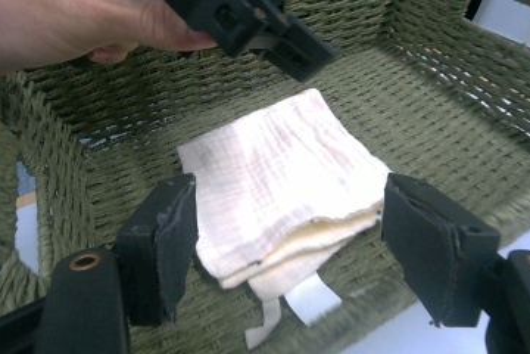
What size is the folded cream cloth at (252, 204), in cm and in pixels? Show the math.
Actual span ≈ 14.5 cm
Opposite edges: (197, 250), (345, 130)
Apparent span = √((345 - 197)² + (250 - 130)²) = 191 px
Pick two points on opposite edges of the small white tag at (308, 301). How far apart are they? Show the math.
Actual span ≈ 2.9 cm
Opposite edges: (293, 311), (329, 288)
Apparent span = √((329 - 293)² + (311 - 288)²) = 43 px
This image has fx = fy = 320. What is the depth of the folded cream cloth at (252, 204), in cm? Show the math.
Distance = focal length × actual span / apparent span = 320 × 14.5 / 191 = 24.3 cm
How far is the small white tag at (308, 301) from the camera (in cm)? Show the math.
Distance = focal length × actual span / apparent span = 320 × 2.9 / 43 = 21.6 cm
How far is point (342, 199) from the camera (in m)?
0.225
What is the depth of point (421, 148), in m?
0.289
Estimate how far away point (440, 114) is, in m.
0.313
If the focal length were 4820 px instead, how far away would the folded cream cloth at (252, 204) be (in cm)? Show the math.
Distance = focal length × actual span / apparent span = 4820 × 14.5 / 191 = 365.9 cm
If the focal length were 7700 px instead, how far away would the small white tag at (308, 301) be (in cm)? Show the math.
Distance = focal length × actual span / apparent span = 7700 × 2.9 / 43 = 519.3 cm
